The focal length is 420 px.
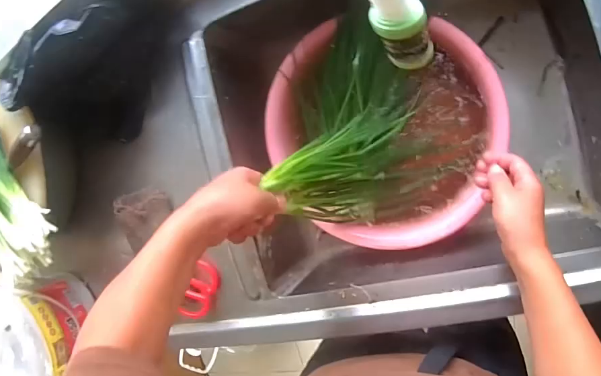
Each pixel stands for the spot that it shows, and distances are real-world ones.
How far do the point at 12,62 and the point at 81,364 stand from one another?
0.445 m

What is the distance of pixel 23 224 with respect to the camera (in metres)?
0.498

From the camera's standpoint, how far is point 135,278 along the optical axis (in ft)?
1.173

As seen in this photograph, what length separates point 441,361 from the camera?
18.76 inches

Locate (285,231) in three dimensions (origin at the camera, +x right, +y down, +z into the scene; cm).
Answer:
(-2.4, 7.1, 67.7)

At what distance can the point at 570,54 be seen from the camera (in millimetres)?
515

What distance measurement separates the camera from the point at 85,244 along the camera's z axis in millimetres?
728

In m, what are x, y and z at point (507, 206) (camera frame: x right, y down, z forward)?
(0.217, 0.013, 0.400)

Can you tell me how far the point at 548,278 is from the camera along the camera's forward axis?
0.353m

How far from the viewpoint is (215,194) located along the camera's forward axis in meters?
0.415

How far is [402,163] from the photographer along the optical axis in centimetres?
59.4

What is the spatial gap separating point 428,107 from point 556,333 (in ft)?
1.189

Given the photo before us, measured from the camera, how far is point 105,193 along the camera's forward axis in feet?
2.174

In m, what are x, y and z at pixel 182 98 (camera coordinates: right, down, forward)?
(-0.168, -0.132, 0.576)
